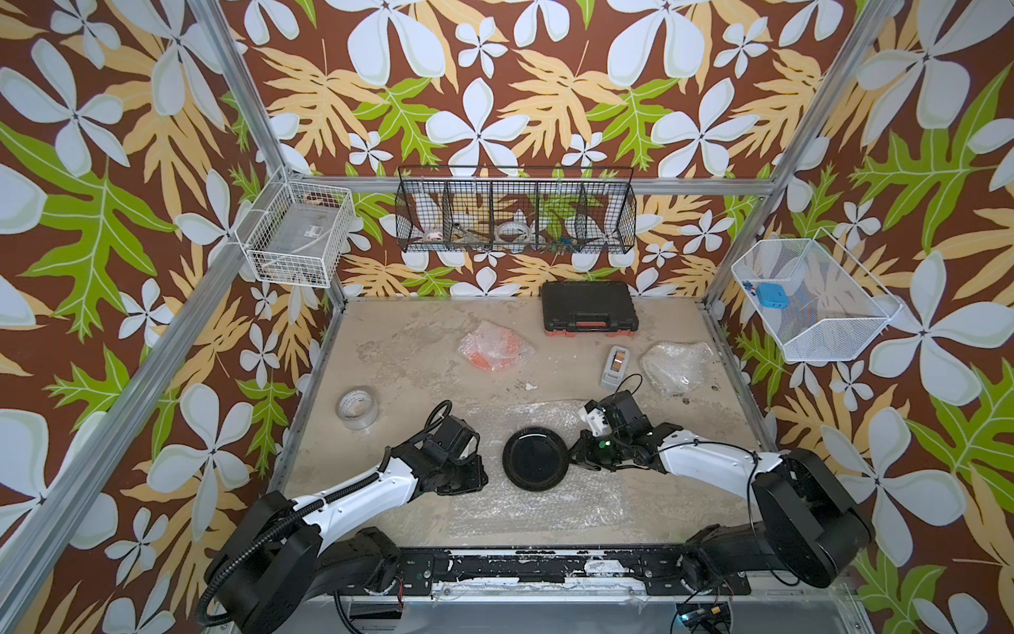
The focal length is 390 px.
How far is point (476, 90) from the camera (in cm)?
79.5
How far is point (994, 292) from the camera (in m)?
0.524
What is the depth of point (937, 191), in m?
0.598
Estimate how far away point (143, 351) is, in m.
0.578
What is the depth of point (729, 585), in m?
0.739
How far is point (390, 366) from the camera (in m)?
1.071
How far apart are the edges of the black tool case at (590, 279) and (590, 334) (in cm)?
20.2
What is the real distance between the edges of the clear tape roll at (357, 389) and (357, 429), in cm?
10.0
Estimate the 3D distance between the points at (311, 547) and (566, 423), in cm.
63.9
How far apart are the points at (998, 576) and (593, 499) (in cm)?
57.5
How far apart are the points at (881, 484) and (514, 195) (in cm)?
92.8
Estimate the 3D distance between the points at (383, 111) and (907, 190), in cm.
98.1
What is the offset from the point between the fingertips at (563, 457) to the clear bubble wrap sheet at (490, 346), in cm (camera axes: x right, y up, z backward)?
-17.1, 24.7, -18.3
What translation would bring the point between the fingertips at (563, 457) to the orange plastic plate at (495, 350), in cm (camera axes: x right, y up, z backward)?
-15.8, 23.6, -16.8
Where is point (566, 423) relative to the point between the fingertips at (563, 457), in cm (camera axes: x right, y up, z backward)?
2.0, 5.9, -7.6
